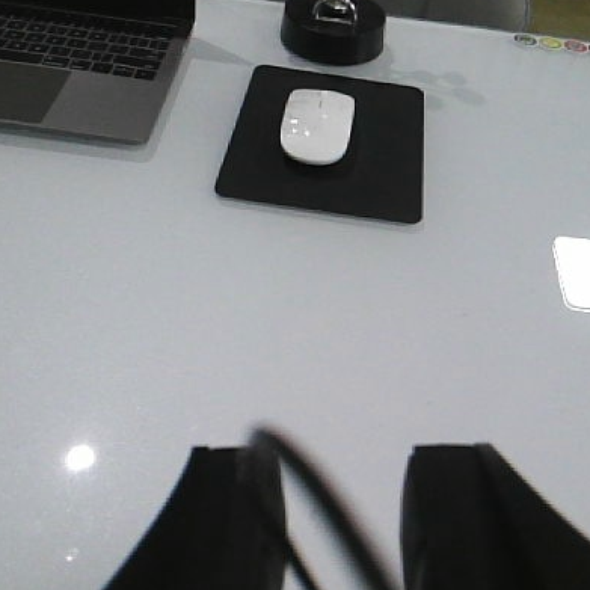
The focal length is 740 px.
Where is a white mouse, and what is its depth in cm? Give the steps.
Position in the image: (319, 115)
Edge pixels: (283, 121), (350, 132)
Span in pixels = sqrt((350 - 283)**2 + (132 - 121)**2) = 68 px
Actual span ~ 5.6 cm
Distance = focal length * actual span / span in pixels = 740 * 5.6 / 68 = 60.9 cm
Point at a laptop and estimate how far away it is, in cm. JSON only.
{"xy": [64, 46], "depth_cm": 68.2}
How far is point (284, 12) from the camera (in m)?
0.744
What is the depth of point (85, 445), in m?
0.410
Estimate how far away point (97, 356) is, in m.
0.453
